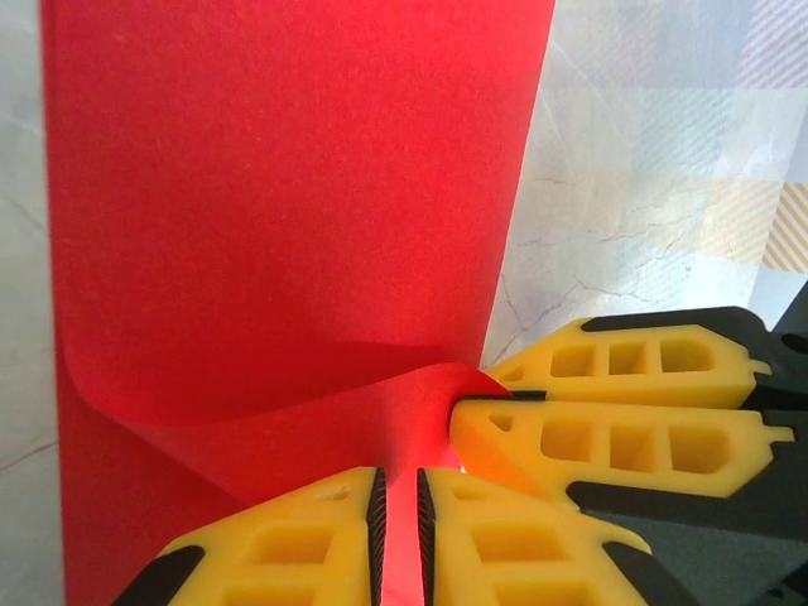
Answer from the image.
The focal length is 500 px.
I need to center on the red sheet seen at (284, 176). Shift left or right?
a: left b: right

a

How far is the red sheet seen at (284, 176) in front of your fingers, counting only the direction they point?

1.0 cm

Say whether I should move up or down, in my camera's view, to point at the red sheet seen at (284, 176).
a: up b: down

a

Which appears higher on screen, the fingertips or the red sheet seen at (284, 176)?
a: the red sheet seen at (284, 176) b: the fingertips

a

